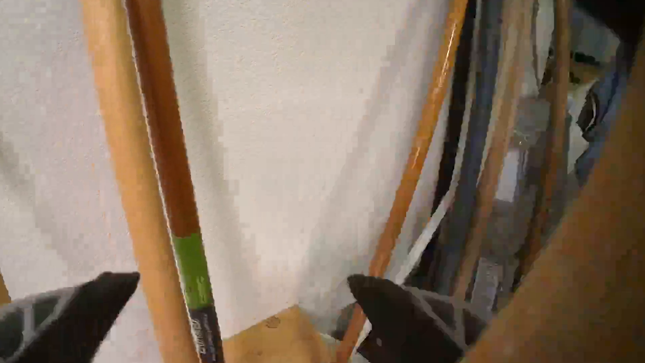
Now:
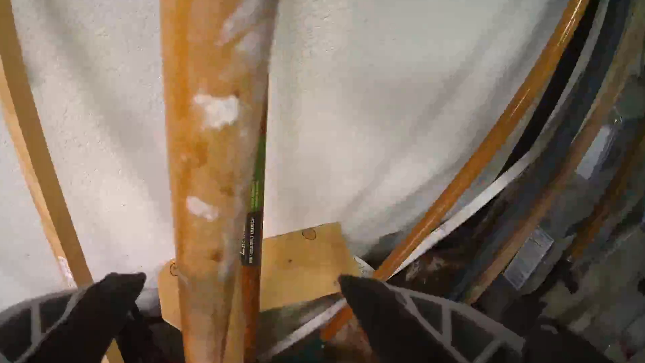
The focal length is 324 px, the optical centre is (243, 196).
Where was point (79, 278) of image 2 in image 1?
out of view
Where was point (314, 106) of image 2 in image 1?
[245, 199]
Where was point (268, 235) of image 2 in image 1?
[228, 335]
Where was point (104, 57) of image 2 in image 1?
[48, 187]
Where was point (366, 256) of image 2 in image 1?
[332, 330]
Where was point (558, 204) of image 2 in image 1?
[493, 233]
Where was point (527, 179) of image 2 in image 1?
[452, 219]
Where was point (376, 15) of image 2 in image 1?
[278, 115]
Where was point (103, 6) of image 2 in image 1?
[44, 143]
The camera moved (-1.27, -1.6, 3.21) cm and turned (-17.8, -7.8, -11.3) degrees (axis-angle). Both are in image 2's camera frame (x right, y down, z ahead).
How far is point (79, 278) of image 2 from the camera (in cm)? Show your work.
Same point in image 1: out of view, so can't triangulate
Depth ≈ 30.1 cm
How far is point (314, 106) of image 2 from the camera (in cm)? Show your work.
Same point in image 1: (245, 199)
Lens distortion: small
Corrected for the turn = (245, 199) rotated by (17.8, 7.8, 11.3) degrees = (300, 100)
Shift in x = 300 − 314 = -14 px
Pixels from centre = 300 − 243 = 57 px
Depth = (focal length × move right − pixels from centre × move ahead) ÷ shift = (324 × (-1.27) − 57 × 3.21) ÷ (-14) = (-411.48 − 182.97) ÷ (-14) = -594.45 ÷ (-14) = 42.5 cm
